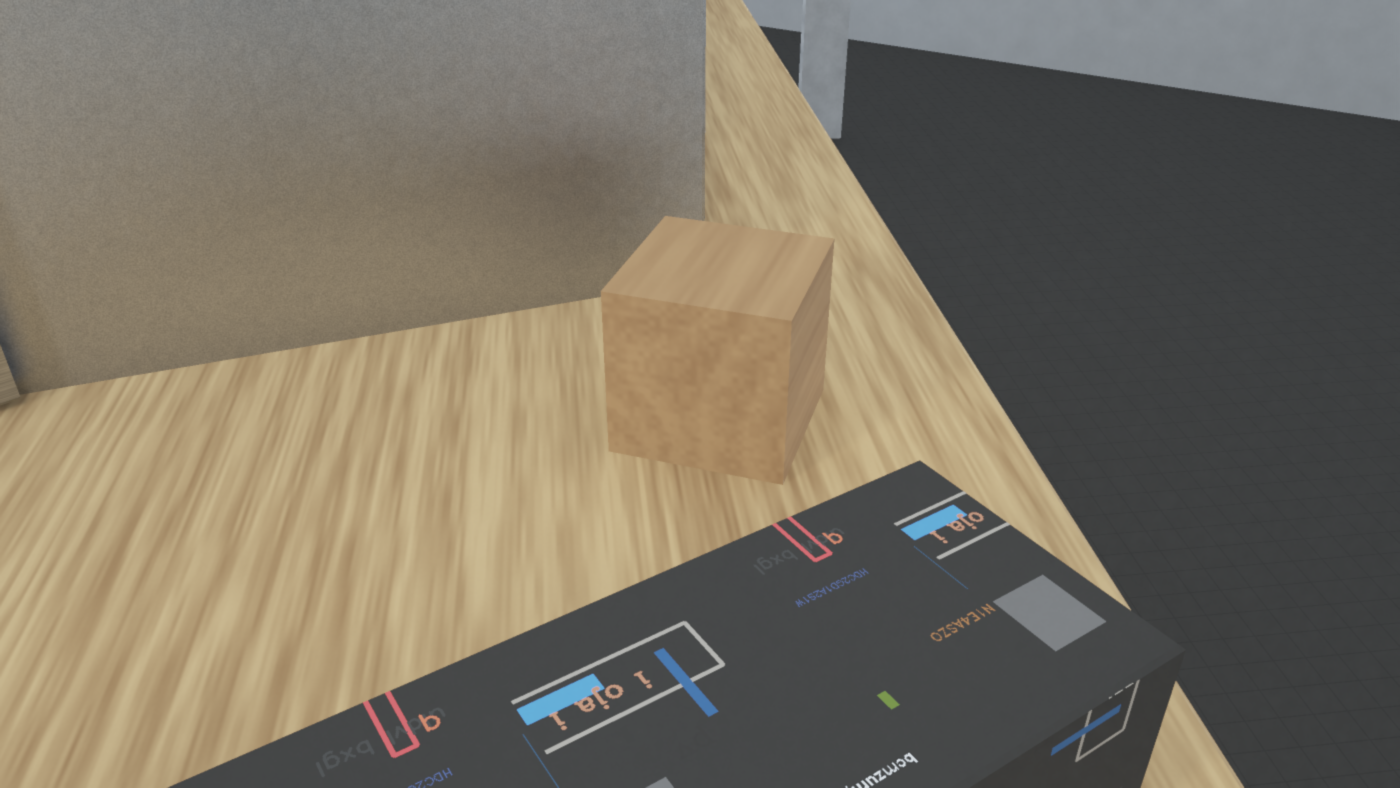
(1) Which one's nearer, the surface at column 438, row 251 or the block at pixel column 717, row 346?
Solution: block at pixel column 717, row 346
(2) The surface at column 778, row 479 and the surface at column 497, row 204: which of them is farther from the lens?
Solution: surface at column 497, row 204
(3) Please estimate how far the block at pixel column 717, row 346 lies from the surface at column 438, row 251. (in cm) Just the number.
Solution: 9.9
